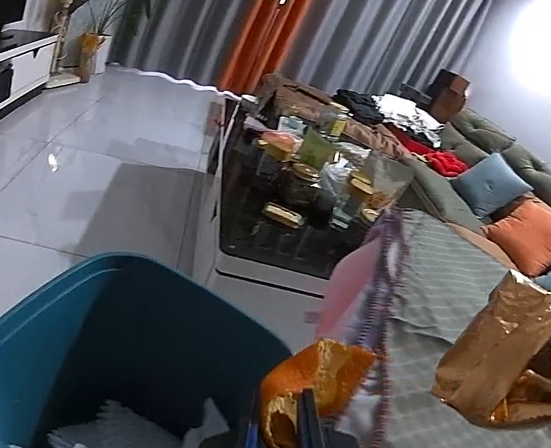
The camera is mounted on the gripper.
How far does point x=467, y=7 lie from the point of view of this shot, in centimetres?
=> Roughly 312 centimetres.
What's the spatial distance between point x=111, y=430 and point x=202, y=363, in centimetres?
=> About 10 centimetres.
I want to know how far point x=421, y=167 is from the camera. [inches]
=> Somewhere near 88 inches.
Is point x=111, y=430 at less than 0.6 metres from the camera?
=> yes
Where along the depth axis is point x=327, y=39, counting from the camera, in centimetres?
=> That's 333 centimetres.
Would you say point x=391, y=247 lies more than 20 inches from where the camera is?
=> no
